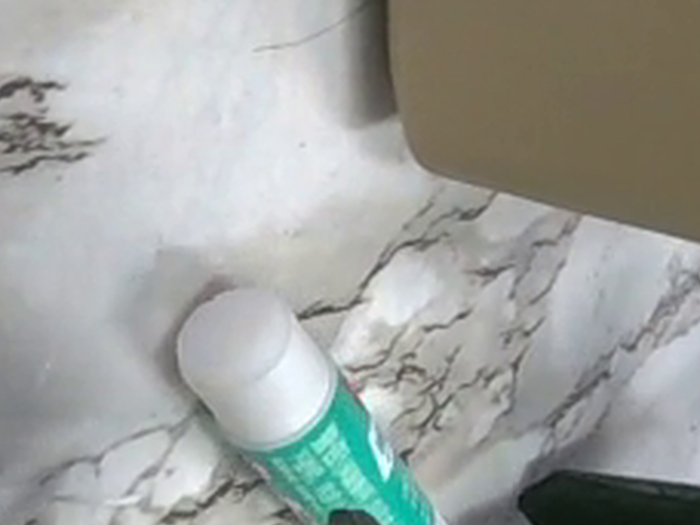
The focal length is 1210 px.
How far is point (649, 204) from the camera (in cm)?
15.8
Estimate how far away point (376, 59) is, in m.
0.191
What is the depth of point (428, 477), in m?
0.242
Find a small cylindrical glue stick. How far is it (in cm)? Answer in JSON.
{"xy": [259, 369], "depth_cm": 16.8}
